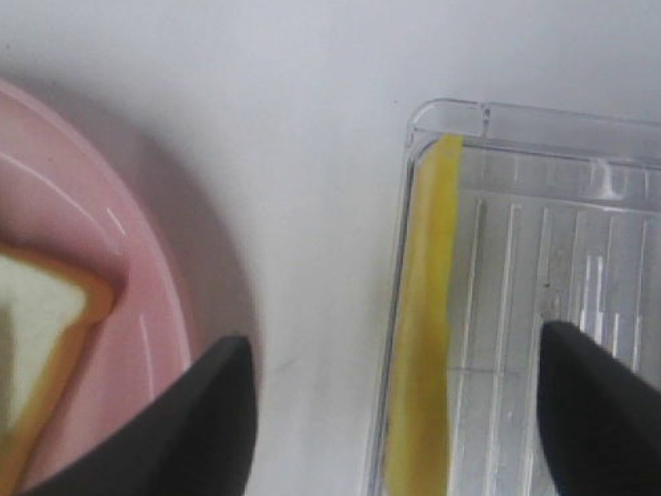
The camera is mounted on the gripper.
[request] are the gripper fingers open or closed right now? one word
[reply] Open
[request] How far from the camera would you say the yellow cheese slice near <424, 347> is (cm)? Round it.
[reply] 14cm
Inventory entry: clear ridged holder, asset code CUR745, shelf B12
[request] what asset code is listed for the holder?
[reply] CUR745
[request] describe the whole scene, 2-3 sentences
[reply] A pink dish holding what looks like a slice of bread is partly in view on the left of a white surface. On the right is a clear plastic holder with ridges, with a thin yellow piece along its left side. Two dark, blurry gripper fingers show at the bottom.
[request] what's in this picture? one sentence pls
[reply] A wrist-camera view of a pink dish with a bread-like slice next to a clear ridged plastic holder with a yellow strip in it.
